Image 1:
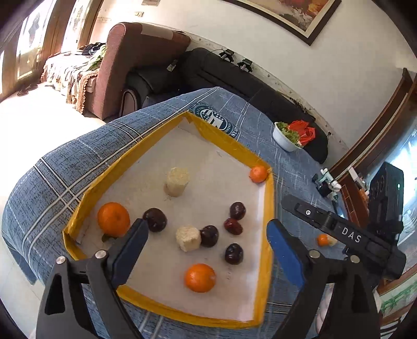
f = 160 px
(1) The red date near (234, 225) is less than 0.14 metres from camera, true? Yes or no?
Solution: no
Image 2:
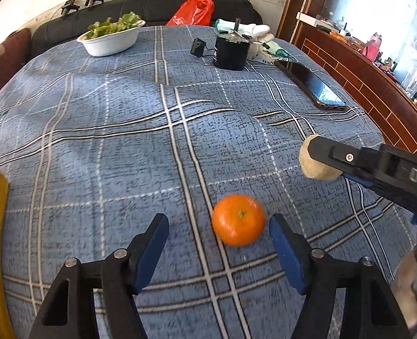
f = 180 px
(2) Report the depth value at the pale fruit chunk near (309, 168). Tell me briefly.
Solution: Somewhere near 0.131 metres.
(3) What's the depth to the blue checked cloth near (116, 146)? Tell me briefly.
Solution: The blue checked cloth near (116, 146) sits about 0.156 metres away.
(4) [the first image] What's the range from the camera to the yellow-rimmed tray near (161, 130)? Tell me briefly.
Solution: It's roughly 0.256 metres from the lens.
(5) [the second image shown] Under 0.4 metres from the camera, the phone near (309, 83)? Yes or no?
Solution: yes
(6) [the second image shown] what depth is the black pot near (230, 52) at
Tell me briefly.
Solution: Estimated at 0.244 metres.
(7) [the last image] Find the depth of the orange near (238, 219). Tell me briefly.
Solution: It's 0.106 metres away.
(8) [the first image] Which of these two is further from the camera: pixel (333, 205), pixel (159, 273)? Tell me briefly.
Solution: pixel (333, 205)
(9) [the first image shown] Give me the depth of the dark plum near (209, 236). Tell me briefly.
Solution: Somewhere near 0.187 metres.
